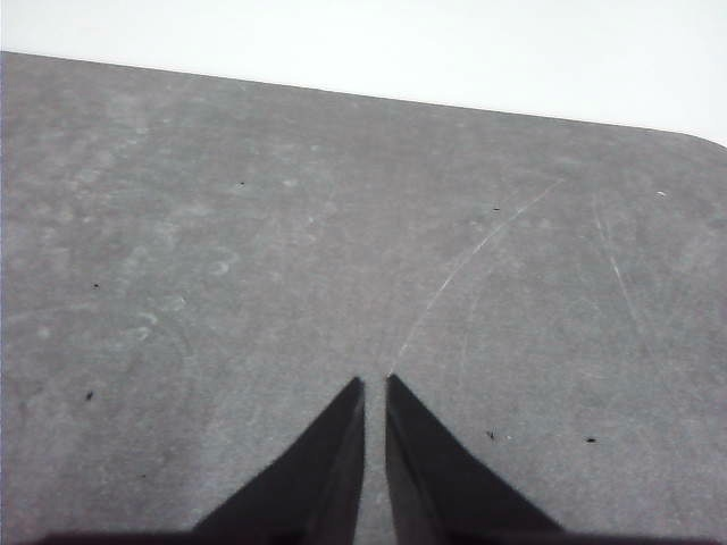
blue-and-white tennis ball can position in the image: blue-and-white tennis ball can not found
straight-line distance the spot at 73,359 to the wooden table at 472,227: not visible
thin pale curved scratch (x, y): 449,278
